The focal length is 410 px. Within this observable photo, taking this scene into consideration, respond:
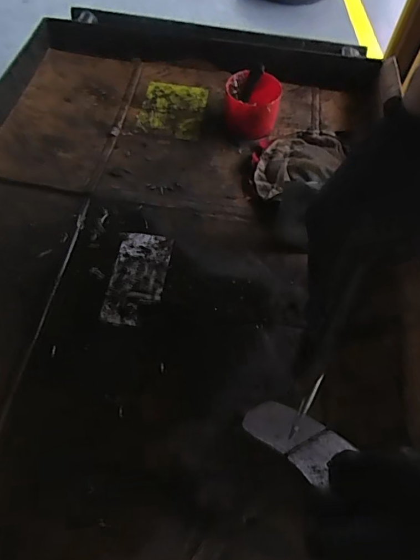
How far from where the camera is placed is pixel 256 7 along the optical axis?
2378 mm

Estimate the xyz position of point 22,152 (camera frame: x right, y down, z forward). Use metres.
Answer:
(-0.211, -0.144, 0.457)

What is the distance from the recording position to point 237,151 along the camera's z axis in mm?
485

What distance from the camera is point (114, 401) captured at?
32.1 centimetres

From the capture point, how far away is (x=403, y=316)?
1.092 ft

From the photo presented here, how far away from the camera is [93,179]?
443mm

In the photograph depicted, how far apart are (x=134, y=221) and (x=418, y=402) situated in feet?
0.982

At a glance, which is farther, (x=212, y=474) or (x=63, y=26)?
(x=63, y=26)

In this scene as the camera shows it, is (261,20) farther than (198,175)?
Yes

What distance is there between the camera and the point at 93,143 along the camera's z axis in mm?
476

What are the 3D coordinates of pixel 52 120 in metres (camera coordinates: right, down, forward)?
(-0.191, -0.193, 0.492)

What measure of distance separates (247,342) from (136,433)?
4.58 inches

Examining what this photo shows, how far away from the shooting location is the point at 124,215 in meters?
0.420

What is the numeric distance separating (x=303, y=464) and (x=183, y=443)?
0.316ft

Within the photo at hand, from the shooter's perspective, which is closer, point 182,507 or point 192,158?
point 182,507

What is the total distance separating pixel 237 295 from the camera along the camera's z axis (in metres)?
0.379

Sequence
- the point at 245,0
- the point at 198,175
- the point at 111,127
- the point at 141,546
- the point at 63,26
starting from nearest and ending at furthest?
the point at 141,546, the point at 198,175, the point at 111,127, the point at 63,26, the point at 245,0

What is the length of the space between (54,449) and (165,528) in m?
0.097

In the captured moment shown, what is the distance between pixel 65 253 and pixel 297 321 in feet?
0.753

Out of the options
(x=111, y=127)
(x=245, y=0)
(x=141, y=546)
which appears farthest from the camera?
(x=245, y=0)

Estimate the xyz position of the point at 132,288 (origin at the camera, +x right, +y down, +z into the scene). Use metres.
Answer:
(-0.073, 0.008, 0.379)

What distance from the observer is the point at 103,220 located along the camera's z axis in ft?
1.356

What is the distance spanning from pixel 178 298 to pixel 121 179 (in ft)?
0.536
